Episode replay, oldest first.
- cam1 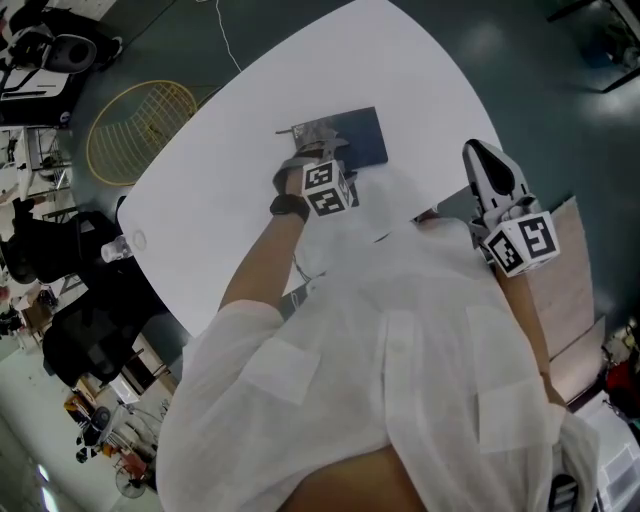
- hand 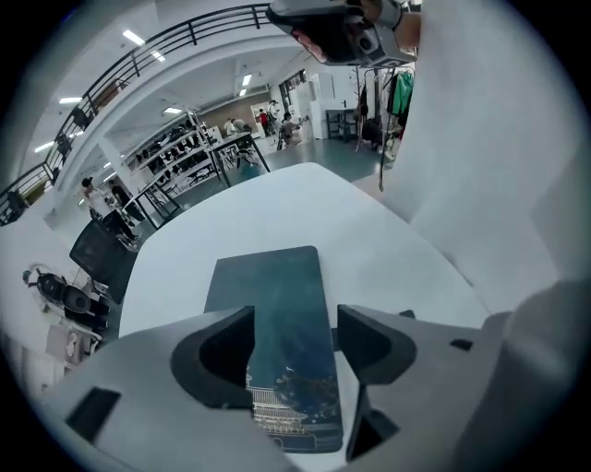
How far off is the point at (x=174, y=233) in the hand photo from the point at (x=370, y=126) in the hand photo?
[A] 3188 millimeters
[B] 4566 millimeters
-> A
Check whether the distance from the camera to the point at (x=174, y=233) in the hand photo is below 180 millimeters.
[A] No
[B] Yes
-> A
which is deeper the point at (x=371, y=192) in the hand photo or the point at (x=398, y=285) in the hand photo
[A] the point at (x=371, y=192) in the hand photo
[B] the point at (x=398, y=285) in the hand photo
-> A
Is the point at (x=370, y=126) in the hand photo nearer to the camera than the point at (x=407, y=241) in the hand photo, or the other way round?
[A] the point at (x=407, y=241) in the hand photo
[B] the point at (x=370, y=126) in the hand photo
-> A
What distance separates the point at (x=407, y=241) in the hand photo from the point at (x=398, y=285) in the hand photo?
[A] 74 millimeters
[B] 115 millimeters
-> A
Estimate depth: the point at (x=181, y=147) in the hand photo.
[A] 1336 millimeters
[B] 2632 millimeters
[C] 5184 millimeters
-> B
